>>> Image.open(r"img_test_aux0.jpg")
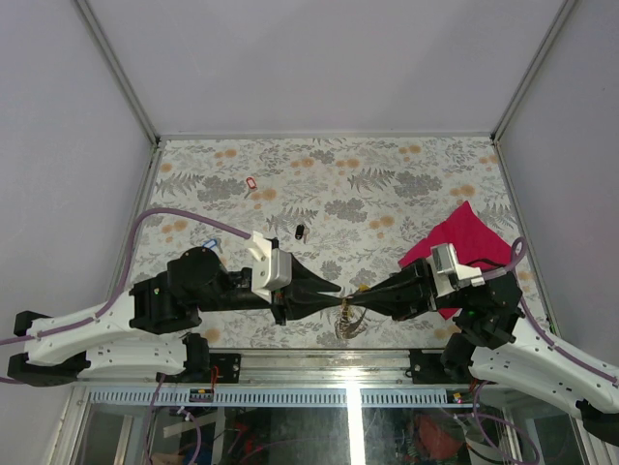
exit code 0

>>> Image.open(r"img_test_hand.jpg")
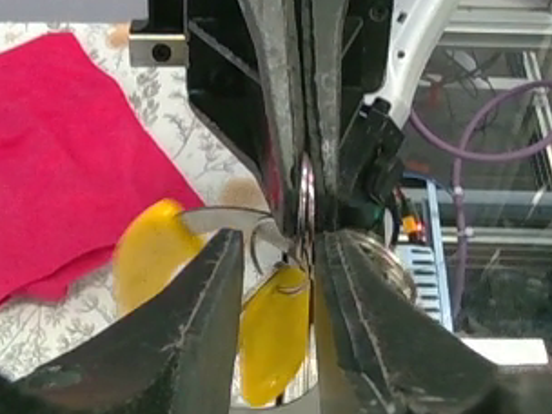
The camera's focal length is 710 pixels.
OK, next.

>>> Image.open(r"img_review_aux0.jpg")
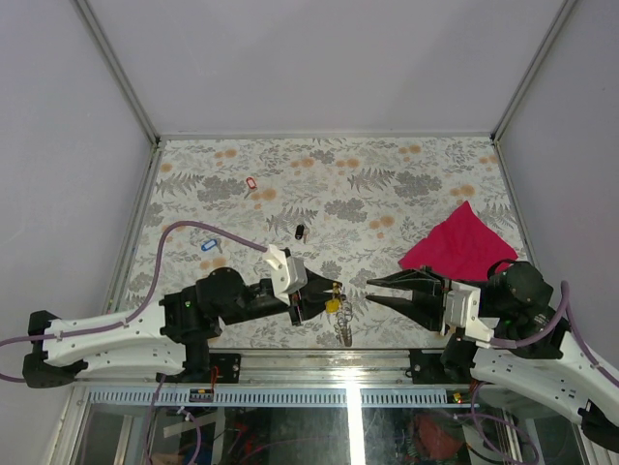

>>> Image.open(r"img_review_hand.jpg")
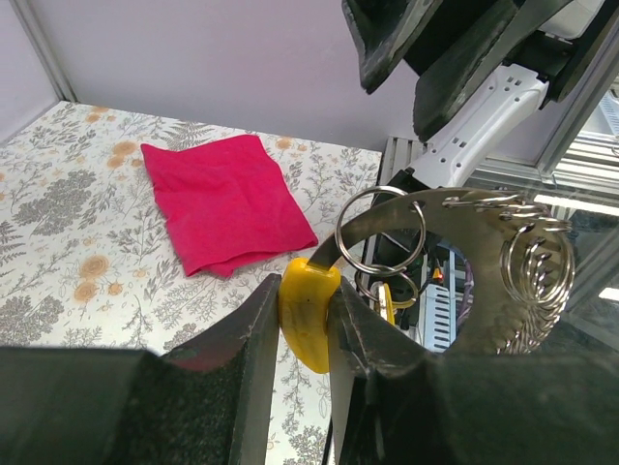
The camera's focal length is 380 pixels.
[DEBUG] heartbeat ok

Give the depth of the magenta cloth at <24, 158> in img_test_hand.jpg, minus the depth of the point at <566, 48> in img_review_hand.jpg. 0.196 m
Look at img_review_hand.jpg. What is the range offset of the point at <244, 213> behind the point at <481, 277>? 0.449 m
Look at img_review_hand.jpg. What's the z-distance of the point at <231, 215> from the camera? 0.561 m
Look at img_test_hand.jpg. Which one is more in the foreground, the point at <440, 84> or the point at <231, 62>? the point at <231, 62>
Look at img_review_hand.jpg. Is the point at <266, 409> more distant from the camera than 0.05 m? yes
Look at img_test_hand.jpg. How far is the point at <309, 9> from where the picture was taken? 0.156 m
